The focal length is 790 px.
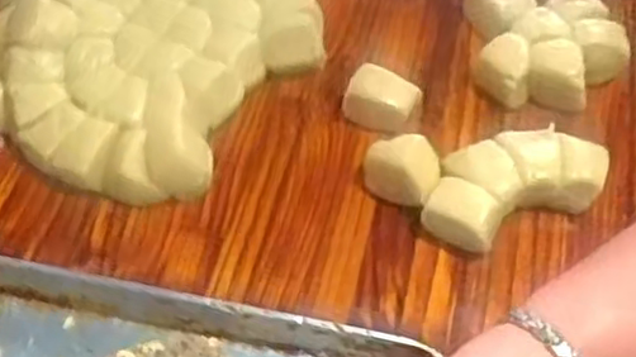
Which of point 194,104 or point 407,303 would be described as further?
point 194,104

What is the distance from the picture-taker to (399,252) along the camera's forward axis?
0.696 metres

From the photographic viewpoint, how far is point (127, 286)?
0.675 meters

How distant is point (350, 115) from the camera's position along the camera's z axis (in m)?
0.770

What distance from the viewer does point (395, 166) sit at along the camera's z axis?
68.8 centimetres

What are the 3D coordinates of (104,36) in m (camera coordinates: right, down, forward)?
(-0.216, -0.145, 0.790)

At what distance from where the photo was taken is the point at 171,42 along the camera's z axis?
78.7 centimetres

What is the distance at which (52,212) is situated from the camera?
29.00 inches

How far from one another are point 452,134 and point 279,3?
228 millimetres

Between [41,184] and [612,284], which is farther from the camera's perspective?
[41,184]

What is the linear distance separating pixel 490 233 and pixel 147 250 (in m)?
0.299

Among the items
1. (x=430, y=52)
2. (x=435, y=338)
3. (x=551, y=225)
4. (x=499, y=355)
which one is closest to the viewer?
(x=499, y=355)

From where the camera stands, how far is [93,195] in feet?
2.434

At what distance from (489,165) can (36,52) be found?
454mm

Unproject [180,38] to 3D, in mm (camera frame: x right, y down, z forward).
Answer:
(-139, -142, 791)

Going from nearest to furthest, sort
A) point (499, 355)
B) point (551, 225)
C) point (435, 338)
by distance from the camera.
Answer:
point (499, 355) → point (435, 338) → point (551, 225)

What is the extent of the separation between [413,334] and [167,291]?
0.207 m

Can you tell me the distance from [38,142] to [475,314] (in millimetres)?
425

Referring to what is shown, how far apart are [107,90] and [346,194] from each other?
25.1cm

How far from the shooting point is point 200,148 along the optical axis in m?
0.717

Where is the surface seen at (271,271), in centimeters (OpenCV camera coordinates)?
(-4.0, 8.0, 68.5)

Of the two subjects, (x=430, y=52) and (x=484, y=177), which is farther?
(x=430, y=52)

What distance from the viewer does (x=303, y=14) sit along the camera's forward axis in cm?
80.4
